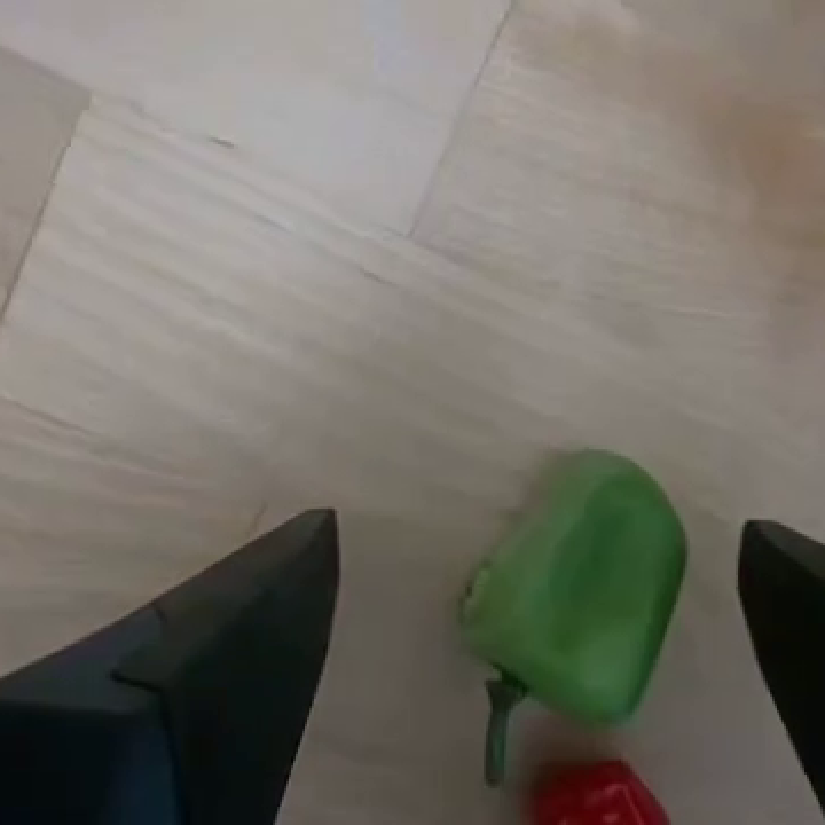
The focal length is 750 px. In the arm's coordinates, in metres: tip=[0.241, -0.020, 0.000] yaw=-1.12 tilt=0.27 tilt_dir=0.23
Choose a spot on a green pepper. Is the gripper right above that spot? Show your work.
Green pepper: at (574, 587)
Going straight down, the gripper lands at: (548, 541)
Error right in the picture ≈ 0.004 m
Error up in the picture ≈ -0.006 m
Picture right, in the arm's axes = (cos(yaw), sin(yaw)) = (cos(-1.12), sin(-1.12)) = (0.436, -0.900)
Picture up, in the arm's axes = (-sin(yaw), cos(yaw)) = (0.900, 0.436)
Move = error right × picture right + error up × picture up = 0.004 × (0.436, -0.900) + (-0.006) × (0.900, 0.436) = (-0.004, -0.006) m
Target = tip + move = (0.241, -0.020) + (-0.004, -0.006) = (0.237, -0.026) m
Distance to move = √((-0.004)² + (-0.006)²) = 0.007 m
Lined up (within 0.02 m)? 0.007 < 0.02, so yes
